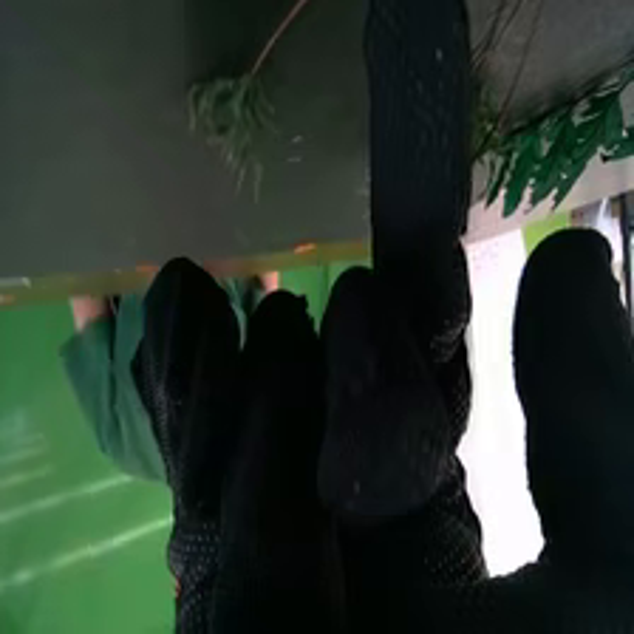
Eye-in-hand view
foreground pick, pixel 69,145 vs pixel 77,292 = pixel 69,145
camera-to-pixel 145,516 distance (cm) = 120
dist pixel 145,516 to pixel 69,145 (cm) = 130
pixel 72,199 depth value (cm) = 16
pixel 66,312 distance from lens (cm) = 110
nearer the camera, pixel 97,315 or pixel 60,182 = pixel 60,182
